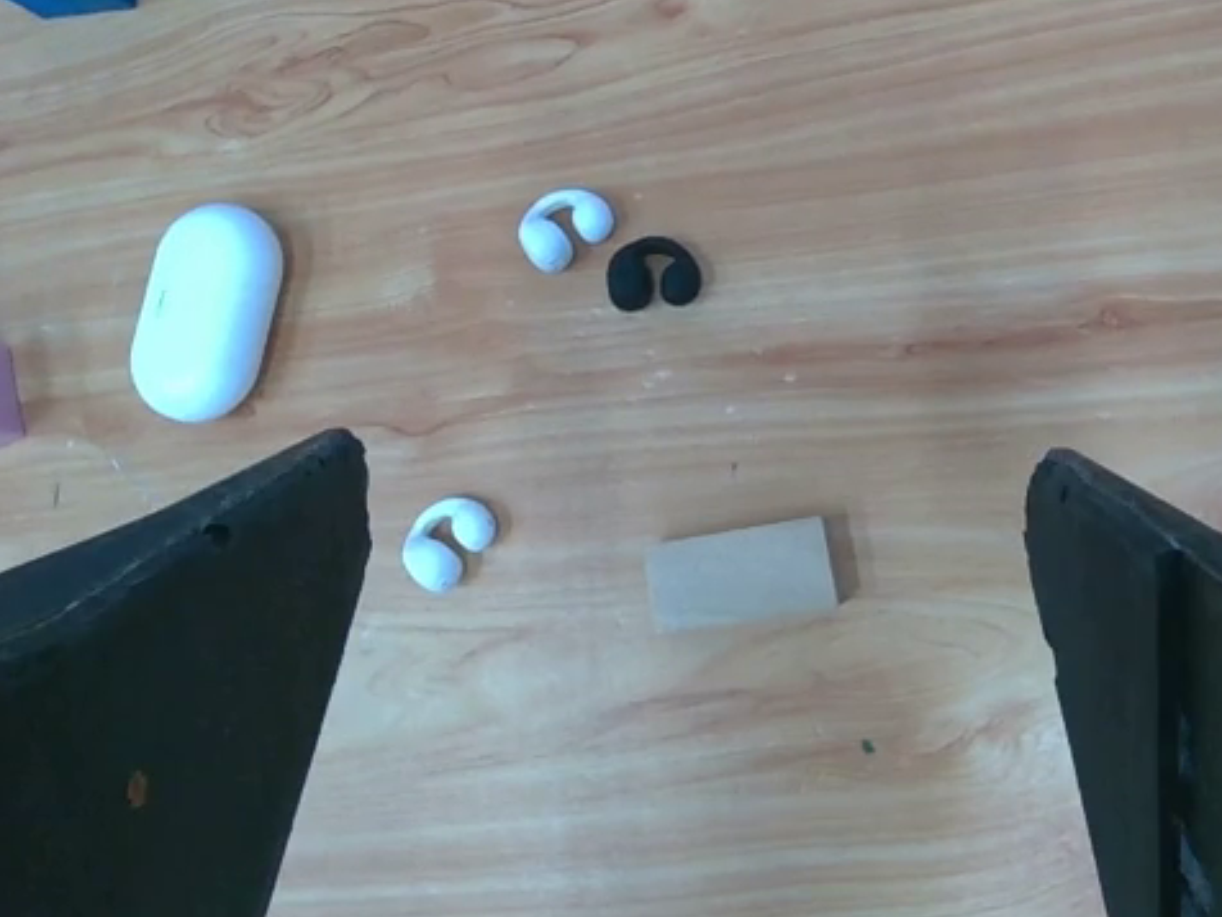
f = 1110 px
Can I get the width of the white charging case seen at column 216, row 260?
4 centimetres
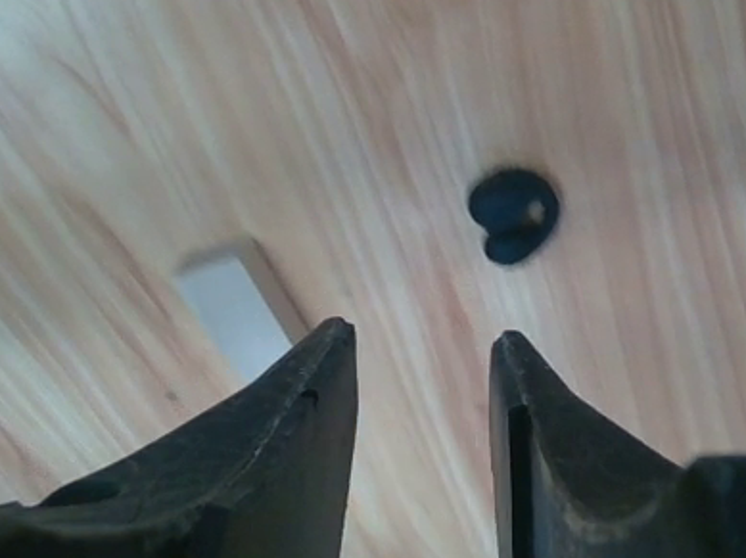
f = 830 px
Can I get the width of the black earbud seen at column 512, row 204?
2 centimetres
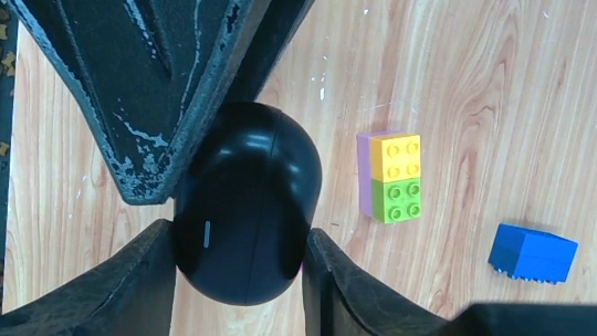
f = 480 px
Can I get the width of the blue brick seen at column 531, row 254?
4 centimetres
